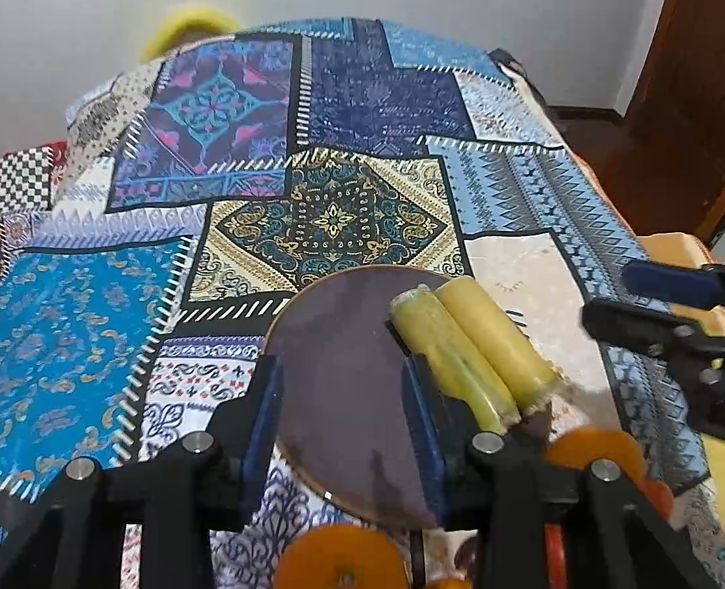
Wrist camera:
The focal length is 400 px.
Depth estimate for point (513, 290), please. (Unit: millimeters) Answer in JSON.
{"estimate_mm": 324}
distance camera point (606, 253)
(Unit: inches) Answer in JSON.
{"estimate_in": 12.8}
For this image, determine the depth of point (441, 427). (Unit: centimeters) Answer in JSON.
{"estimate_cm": 8.6}
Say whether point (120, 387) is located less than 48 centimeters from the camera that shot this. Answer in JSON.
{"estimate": true}
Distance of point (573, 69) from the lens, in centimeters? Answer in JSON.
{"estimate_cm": 153.9}
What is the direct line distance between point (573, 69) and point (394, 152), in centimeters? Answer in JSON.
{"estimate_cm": 176.4}
